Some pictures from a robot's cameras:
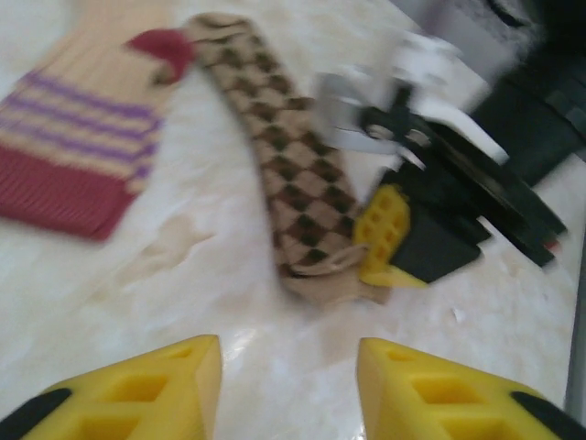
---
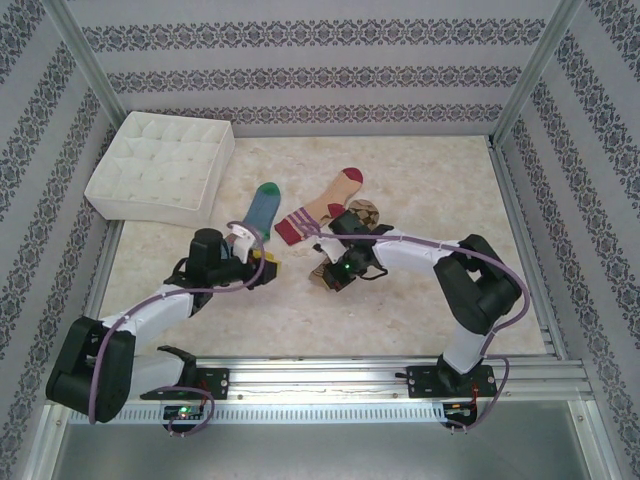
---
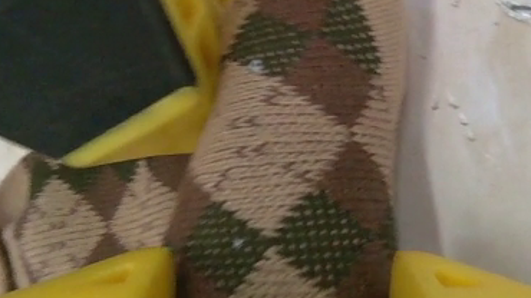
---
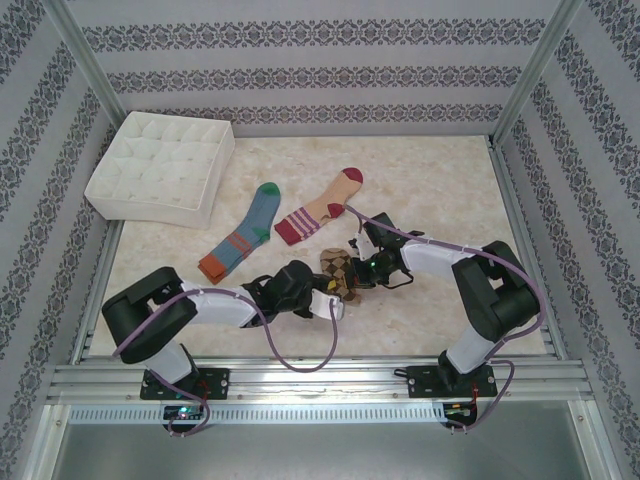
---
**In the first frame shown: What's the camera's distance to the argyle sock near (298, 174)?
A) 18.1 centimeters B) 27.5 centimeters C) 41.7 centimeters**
B

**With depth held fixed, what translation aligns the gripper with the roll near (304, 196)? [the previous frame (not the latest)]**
0.3 centimeters right, 1.2 centimeters up

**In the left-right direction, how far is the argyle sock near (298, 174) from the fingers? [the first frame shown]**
0.6 centimeters right

